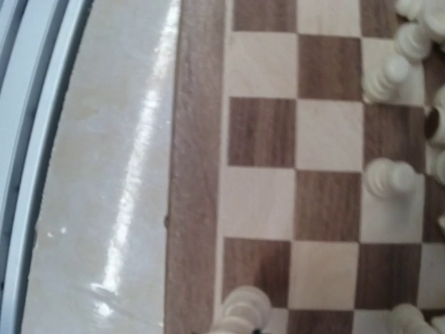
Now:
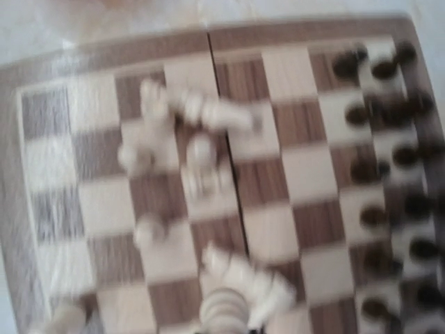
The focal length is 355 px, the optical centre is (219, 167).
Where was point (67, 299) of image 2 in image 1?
[247, 245]
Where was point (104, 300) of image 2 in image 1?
[299, 255]
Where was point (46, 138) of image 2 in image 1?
[262, 33]
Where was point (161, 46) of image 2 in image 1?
out of view
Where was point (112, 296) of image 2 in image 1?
[311, 252]
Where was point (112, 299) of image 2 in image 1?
[310, 255]
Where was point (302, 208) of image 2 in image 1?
out of view
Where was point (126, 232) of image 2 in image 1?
[349, 171]
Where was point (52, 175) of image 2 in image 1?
[263, 79]
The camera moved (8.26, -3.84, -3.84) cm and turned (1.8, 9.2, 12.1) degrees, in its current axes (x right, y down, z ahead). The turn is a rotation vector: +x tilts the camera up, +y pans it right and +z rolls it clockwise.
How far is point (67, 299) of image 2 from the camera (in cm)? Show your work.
Same point in image 1: (247, 245)
Lens distortion: too large to triangulate
Depth ~ 18.7 cm
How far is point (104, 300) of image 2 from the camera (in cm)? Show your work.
Same point in image 1: (299, 255)
Lens distortion: too large to triangulate
Depth ~ 18.8 cm
